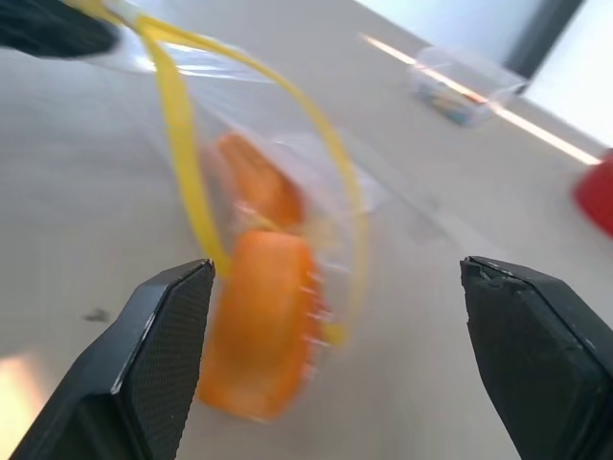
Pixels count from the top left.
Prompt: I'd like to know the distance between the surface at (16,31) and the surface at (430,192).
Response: 10.7 in.

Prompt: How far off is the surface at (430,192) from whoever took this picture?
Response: 12.0 in.

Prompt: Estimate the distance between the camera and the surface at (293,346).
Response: 5.2 in.

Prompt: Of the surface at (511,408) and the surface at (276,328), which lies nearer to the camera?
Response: The surface at (511,408).

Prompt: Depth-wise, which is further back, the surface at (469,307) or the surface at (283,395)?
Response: The surface at (283,395).

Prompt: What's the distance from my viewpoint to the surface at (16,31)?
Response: 5.6 in.

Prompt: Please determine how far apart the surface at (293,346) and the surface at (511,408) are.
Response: 2.9 in.

